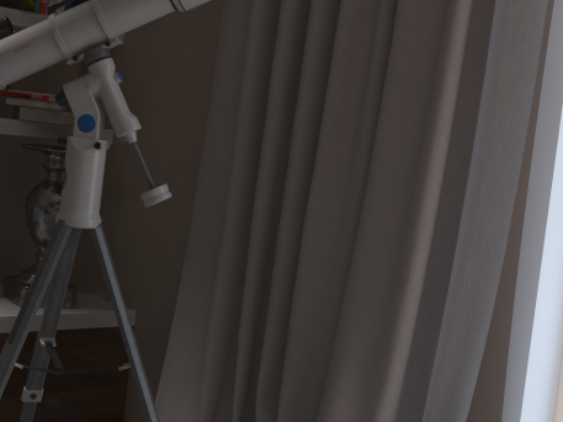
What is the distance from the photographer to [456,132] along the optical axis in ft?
8.06

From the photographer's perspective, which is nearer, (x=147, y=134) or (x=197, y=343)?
(x=197, y=343)

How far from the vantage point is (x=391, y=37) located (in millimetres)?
2552

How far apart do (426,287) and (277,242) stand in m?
0.42

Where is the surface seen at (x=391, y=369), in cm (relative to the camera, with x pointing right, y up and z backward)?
(24, -35, -239)

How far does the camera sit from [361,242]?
8.11 feet

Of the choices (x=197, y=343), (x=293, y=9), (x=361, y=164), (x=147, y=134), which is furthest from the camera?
(x=147, y=134)

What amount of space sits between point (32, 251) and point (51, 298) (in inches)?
44.4

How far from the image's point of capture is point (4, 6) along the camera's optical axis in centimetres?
326

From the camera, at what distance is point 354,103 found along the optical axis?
261 cm

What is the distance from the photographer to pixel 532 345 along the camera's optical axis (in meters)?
2.38

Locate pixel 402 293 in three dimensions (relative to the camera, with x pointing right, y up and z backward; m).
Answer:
(0.26, -0.18, -2.38)

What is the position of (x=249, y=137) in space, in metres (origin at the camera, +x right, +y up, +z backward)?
(-0.08, 0.20, -2.86)

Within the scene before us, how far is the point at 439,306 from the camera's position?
2485mm

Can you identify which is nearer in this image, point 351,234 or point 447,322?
point 447,322

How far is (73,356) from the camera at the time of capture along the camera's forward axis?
325cm

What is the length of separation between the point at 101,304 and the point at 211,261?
24.0 inches

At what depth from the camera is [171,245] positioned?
3293 mm

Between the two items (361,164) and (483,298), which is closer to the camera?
(483,298)

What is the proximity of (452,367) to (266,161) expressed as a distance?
734 millimetres

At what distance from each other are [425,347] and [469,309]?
18 cm

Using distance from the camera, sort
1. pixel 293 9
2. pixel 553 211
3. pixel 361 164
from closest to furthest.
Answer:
pixel 553 211
pixel 361 164
pixel 293 9

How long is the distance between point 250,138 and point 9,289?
0.97 meters
